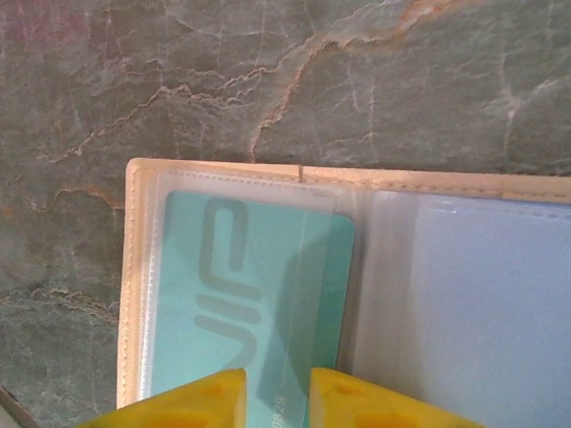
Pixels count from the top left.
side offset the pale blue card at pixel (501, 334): right 4.2 centimeters
